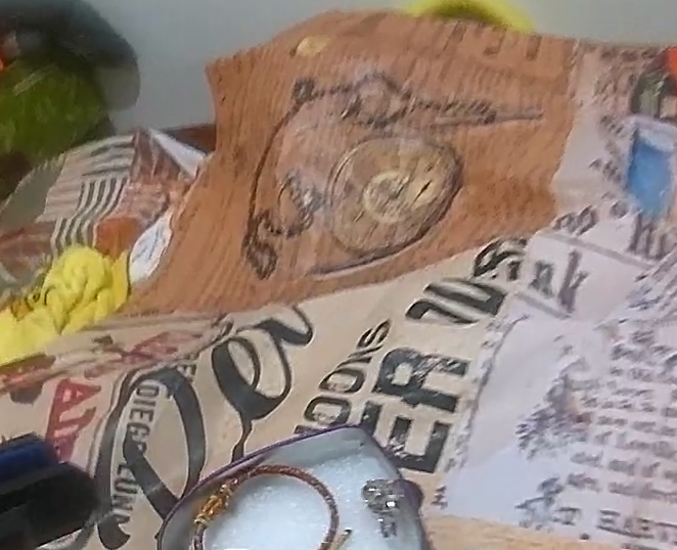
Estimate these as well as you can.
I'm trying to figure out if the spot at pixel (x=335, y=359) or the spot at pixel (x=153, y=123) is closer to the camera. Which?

The nearer one is the spot at pixel (x=335, y=359).

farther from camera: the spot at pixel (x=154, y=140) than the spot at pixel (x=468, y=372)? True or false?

True.

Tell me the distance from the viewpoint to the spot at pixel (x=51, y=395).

It's about 35.0 centimetres away.

